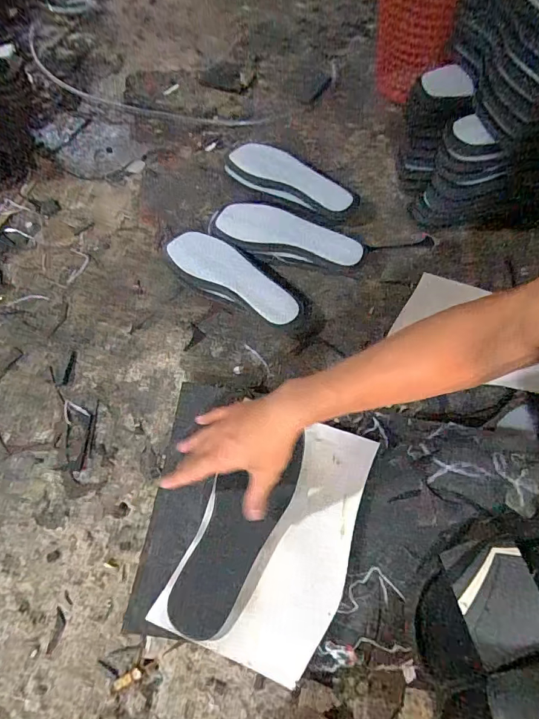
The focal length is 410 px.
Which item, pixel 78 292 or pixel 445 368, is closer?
pixel 445 368

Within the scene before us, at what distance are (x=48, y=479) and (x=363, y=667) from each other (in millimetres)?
427

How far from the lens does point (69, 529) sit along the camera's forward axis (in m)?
0.499

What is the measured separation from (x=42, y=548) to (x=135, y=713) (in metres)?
0.207

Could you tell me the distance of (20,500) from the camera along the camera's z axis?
1.674 feet

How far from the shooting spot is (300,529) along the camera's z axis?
479 mm

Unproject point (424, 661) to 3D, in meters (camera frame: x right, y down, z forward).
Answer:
(0.158, 0.310, 0.417)

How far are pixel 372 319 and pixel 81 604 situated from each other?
53.0 cm

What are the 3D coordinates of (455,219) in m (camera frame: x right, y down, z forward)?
(0.296, -0.222, 0.663)

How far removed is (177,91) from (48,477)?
79.3 cm

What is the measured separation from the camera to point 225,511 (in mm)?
478

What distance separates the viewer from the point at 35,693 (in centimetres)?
43.0

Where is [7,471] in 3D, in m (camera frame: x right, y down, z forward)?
(-0.340, 0.146, 0.526)

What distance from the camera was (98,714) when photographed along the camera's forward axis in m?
0.422

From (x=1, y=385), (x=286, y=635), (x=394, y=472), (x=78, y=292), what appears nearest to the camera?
(x=286, y=635)

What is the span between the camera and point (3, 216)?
0.718 metres

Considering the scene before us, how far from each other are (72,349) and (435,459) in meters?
0.527

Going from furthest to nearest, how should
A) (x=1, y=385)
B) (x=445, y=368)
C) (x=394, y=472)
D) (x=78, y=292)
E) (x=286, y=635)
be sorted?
(x=78, y=292) → (x=1, y=385) → (x=394, y=472) → (x=286, y=635) → (x=445, y=368)

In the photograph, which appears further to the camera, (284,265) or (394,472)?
(284,265)

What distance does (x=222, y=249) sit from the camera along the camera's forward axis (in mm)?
638

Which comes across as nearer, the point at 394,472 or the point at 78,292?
the point at 394,472

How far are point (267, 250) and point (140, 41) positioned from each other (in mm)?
697

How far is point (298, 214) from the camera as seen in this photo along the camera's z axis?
68.5 centimetres
